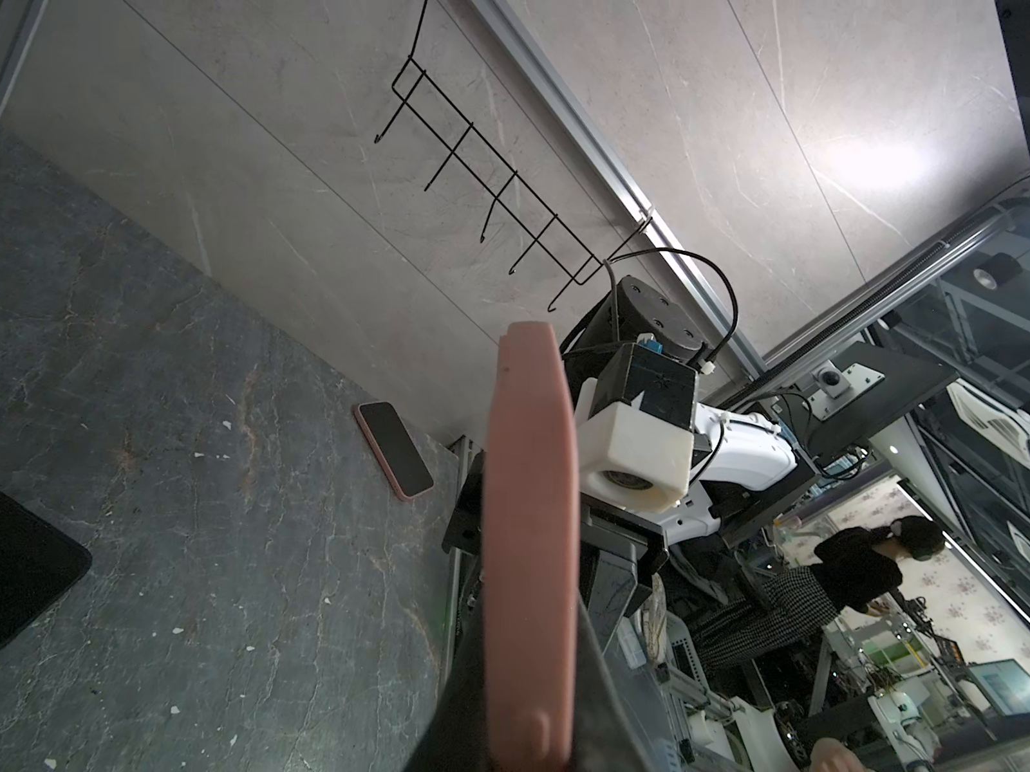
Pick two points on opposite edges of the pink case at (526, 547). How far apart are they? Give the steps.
Physical size ≈ 1.3 cm
Endpoints: (481, 547), (579, 547)
Size in the image = 579 − 481 = 98 px
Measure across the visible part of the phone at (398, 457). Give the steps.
Physical size ≈ 14.9 cm
Endpoints: (369, 402), (419, 495)
Size in the image = √((419 − 369)² + (495 − 402)²) = 106 px
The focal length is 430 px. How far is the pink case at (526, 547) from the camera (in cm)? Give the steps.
Depth = focal length × physical size / size in the image = 430 × 1.3 / 98 = 5.7 cm
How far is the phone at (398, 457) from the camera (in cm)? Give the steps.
Depth = focal length × physical size / size in the image = 430 × 14.9 / 106 = 60.4 cm
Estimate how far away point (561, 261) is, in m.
0.650
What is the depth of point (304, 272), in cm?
64.1
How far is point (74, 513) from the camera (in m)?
0.332
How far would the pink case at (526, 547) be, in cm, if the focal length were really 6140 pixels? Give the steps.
Depth = focal length × physical size / size in the image = 6140 × 1.3 / 98 = 81.4 cm
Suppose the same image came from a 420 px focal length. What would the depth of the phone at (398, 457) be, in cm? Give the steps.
Depth = focal length × physical size / size in the image = 420 × 14.9 / 106 = 59.0 cm
